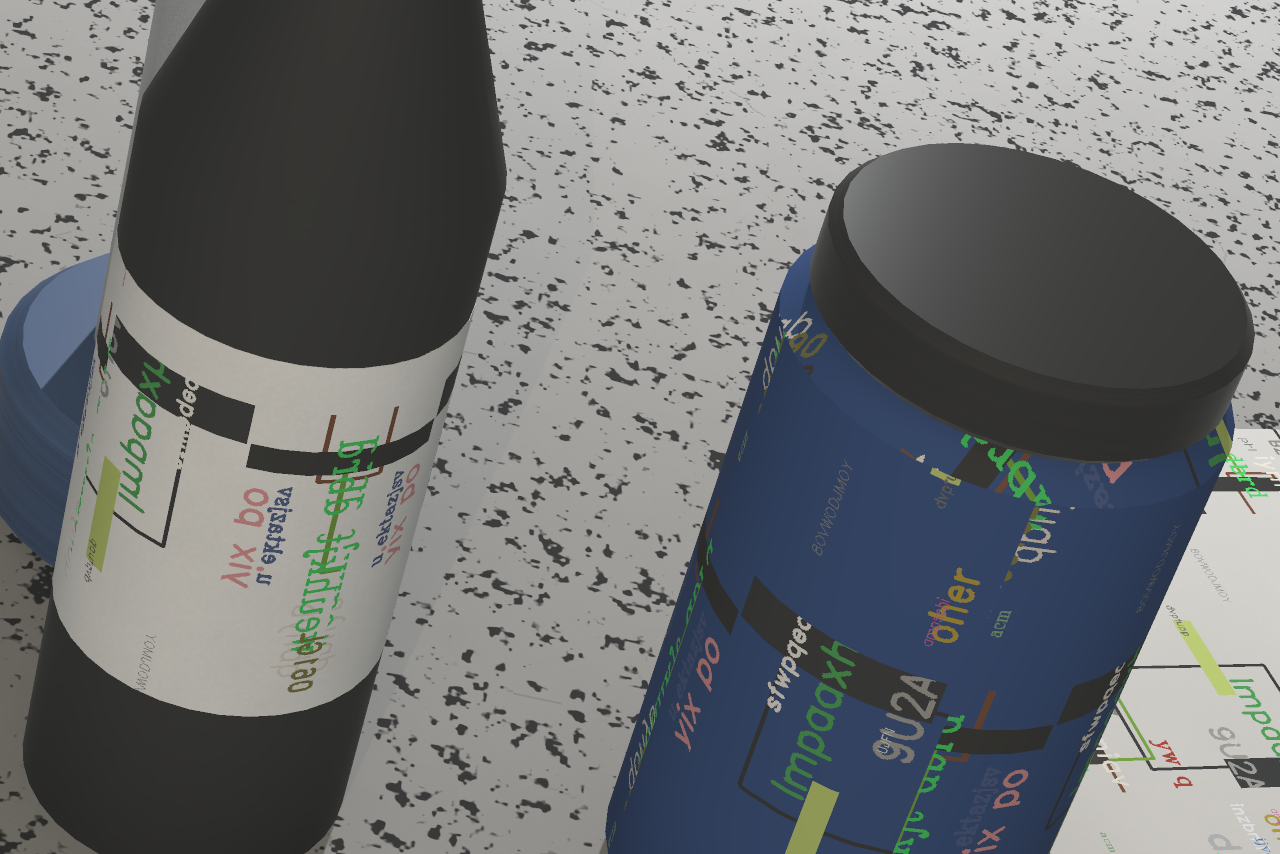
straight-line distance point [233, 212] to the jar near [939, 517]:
4.8 inches
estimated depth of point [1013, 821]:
21.5 inches
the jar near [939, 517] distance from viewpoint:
19.8 inches
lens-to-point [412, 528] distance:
21.4 inches
